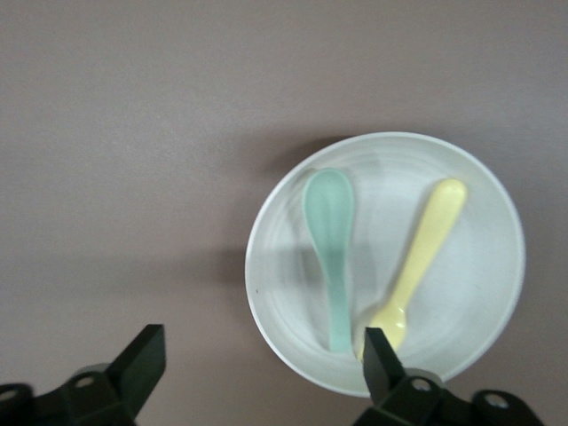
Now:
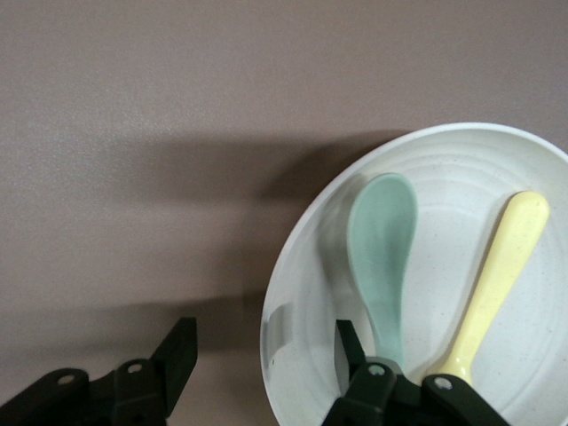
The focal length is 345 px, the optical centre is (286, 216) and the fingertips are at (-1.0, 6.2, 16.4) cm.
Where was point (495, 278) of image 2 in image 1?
[424, 243]
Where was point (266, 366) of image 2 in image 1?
[249, 292]
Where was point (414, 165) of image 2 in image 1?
[357, 160]
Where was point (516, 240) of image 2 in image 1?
[438, 215]
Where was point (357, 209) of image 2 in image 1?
[307, 193]
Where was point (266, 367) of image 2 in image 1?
[249, 293]
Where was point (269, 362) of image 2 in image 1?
[253, 291]
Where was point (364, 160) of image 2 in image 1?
[309, 159]
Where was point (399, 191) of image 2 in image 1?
[340, 180]
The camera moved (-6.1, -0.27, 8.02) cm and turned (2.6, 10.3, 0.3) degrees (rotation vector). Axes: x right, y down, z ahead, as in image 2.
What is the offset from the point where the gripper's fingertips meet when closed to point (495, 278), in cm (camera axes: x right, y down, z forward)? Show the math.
Same point in image 1: (424, 243)
Lens distortion: small
With the camera's turn undone = (424, 243) rotated by (-2.6, -10.3, -0.3) degrees = (357, 256)
Parallax in x = 357 − 495 = -138 px
Pixels from centre = 357 − 286 = 71 px
Depth = (focal length × move right − pixels from centre × move ahead) ÷ parallax = (345 × (-6.1) − 71 × 8.02) ÷ (-138) = (-2104.5 − 569.42) ÷ (-138) = -2673.92 ÷ (-138) = 19.4 cm
Right of the camera = (x − centre x) × depth ÷ focal length = (495 − 286) × 19.4 ÷ 345 = 11.8 cm
Down from the camera = (y − centre y) × depth ÷ focal length = (278 − 216) × 19.4 ÷ 345 = 3.5 cm
Offset = (right, down, depth) − fingertips = (11.8, 3.5, 19.4) − (-1.0, 6.2, 16.4) = (12.8, -2.7, 3.0) cm
Is that point where the fingertips would close? no
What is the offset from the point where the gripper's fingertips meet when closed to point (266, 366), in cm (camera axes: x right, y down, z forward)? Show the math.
Same point in image 1: (249, 292)
Lens distortion: small
With the camera's turn undone = (249, 292) rotated by (-2.6, -10.3, -0.3) degrees = (184, 312)
Parallax in x = 184 − 266 = -82 px
Pixels from centre = 184 − 286 = -102 px
Depth = (focal length × move right − pixels from centre × move ahead) ÷ parallax = (345 × (-6.1) − (-102) × 8.02) ÷ (-82) = (-2104.5 − (-818.04)) ÷ (-82) = -1286.46 ÷ (-82) = 15.7 cm
Right of the camera = (x − centre x) × depth ÷ focal length = (266 − 286) × 15.7 ÷ 345 = -0.9 cm
Down from the camera = (y − centre y) × depth ÷ focal length = (366 − 216) × 15.7 ÷ 345 = 6.8 cm
Offset = (right, down, depth) − fingertips = (-0.9, 6.8, 15.7) − (-1.0, 6.2, 16.4) = (0.1, 0.6, -0.7) cm
Is that point where the fingertips would close? yes
